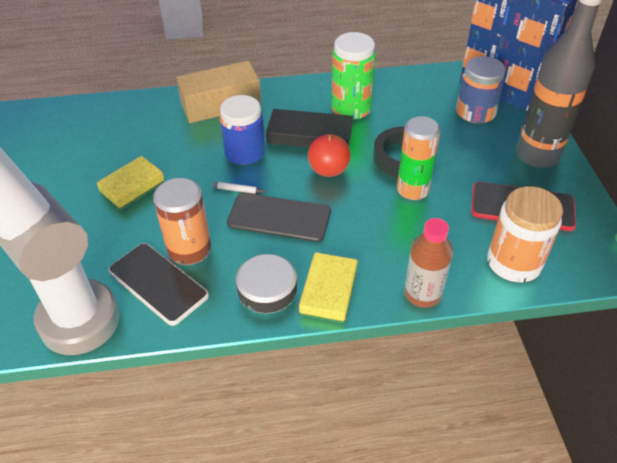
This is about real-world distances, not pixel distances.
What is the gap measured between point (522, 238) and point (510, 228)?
0.021 meters

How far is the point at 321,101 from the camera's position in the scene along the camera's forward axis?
123.0 centimetres

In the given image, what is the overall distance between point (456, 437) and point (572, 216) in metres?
0.899

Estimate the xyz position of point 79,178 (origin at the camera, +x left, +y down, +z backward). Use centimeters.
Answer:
(38.6, -8.9, -109.5)

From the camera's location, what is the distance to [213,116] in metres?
1.197

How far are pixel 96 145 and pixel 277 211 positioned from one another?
14.47 inches

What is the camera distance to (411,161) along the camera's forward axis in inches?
39.10

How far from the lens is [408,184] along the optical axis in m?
1.028

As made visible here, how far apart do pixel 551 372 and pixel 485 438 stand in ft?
0.817

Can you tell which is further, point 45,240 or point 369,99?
point 369,99

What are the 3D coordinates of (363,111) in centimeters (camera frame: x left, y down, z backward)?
(-10.0, -21.7, -117.9)

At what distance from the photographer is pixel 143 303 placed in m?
0.924

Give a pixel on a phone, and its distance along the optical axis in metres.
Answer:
[279, 217], 1.021 metres

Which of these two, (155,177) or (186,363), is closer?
(155,177)

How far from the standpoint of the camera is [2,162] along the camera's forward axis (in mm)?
654

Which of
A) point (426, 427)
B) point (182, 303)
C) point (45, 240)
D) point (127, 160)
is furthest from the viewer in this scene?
point (426, 427)

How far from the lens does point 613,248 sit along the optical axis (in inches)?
38.71

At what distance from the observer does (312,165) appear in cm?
106.7
